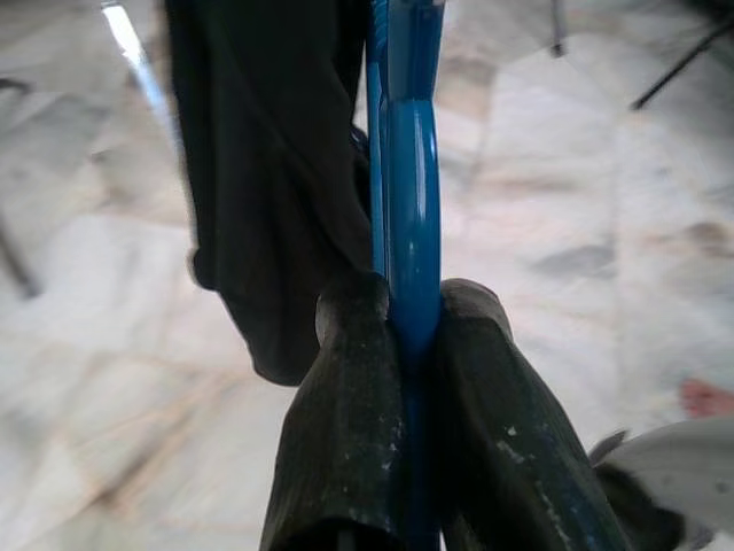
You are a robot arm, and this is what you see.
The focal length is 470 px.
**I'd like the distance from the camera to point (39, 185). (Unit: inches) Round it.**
Approximately 38 inches.

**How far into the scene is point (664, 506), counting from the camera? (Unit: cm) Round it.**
Point (664, 506) sits about 33 centimeters away.

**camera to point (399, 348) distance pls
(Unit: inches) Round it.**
Roughly 3 inches.

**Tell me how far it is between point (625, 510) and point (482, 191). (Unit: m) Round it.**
About 0.76 meters, straight-line.

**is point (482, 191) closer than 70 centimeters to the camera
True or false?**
False.

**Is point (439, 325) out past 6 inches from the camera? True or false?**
False.

